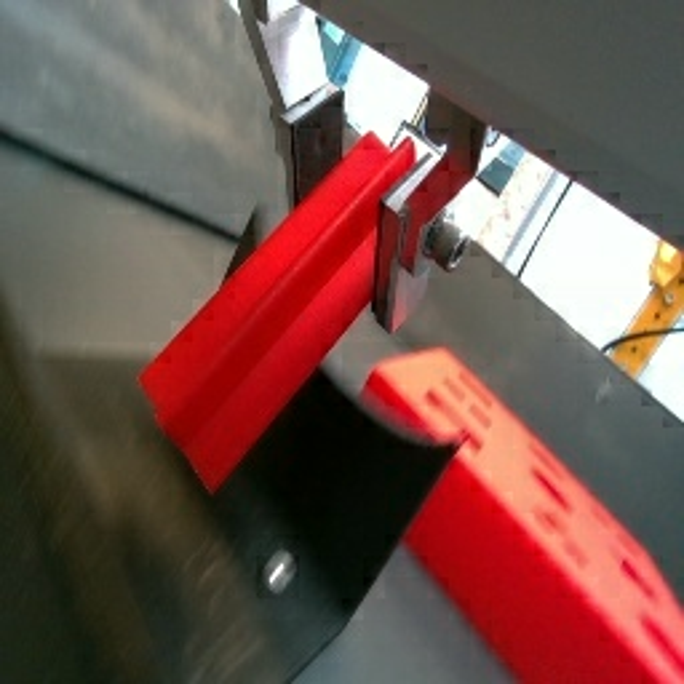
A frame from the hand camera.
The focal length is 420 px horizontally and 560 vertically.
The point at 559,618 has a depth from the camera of 7.9 inches.
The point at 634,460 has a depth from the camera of 18.5 inches.
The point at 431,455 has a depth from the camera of 5.7 inches.
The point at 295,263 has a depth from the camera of 4.8 inches.
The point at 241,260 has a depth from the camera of 7.6 inches.
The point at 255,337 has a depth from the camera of 4.7 inches.
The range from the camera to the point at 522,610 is 8.2 inches.
